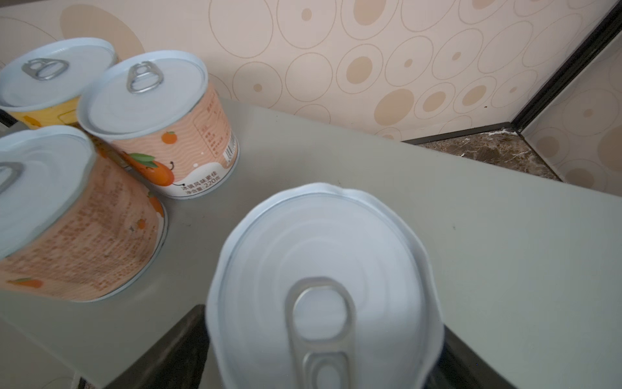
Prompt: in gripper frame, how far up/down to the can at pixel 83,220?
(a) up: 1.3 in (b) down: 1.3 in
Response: a

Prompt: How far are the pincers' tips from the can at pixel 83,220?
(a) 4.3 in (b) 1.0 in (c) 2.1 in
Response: a

